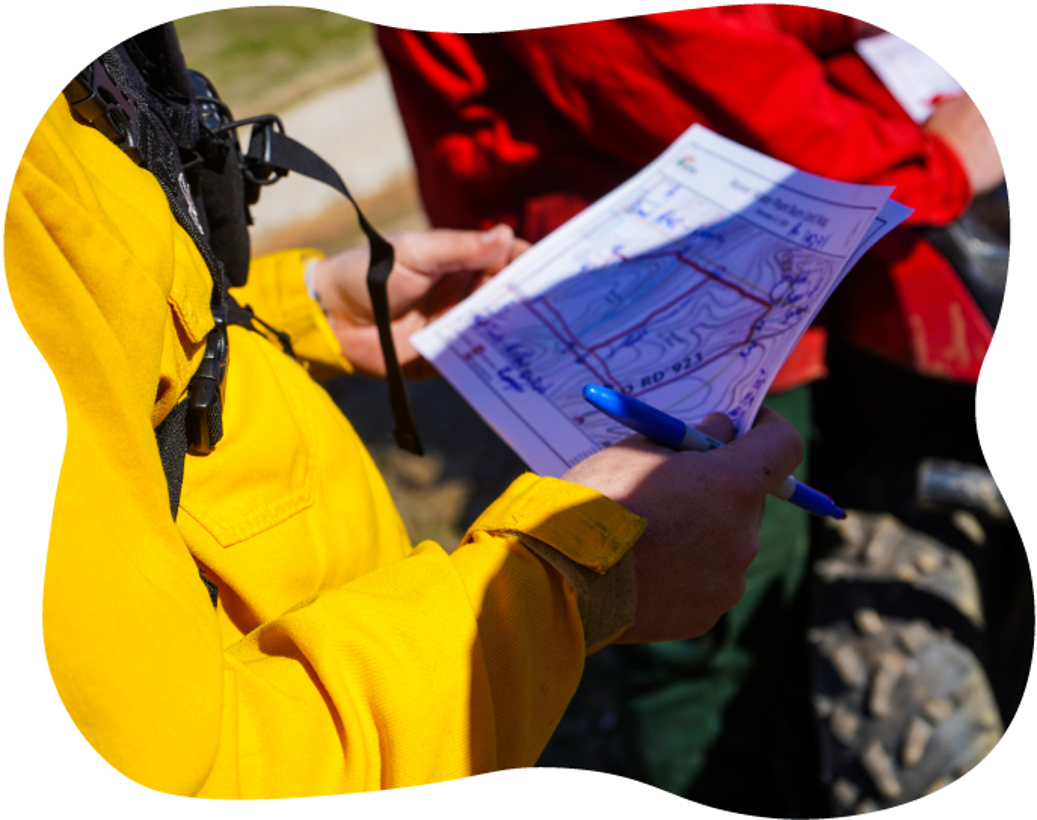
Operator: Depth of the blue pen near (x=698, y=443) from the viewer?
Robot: 49.3cm.
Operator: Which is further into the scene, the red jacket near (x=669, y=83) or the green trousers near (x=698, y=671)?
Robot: The green trousers sits farther back.
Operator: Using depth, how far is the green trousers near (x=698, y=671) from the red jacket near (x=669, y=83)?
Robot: Roughly 46.4cm in a straight line.
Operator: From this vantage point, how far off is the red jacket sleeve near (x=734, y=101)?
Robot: The red jacket sleeve near (x=734, y=101) sits about 68.1cm away.
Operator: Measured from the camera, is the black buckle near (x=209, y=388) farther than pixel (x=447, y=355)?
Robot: nope
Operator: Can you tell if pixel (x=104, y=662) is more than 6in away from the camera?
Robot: yep
